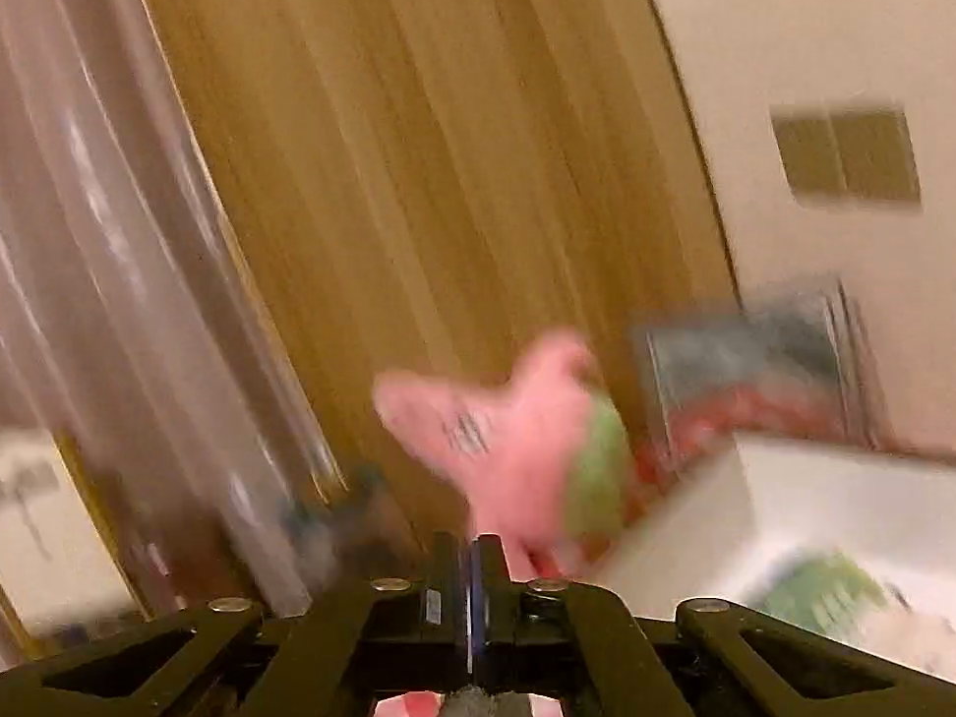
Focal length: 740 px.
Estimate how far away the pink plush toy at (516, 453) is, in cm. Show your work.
Actual size ≈ 17.2 cm
Edge pixels: (451, 482), (616, 410)
Size in the image = √((616 − 451)² + (482 − 410)²) = 180 px
Depth = focal length × actual size / size in the image = 740 × 17.2 / 180 = 70.7 cm
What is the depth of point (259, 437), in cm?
152.4
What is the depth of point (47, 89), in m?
1.252
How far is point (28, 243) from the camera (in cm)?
131.4
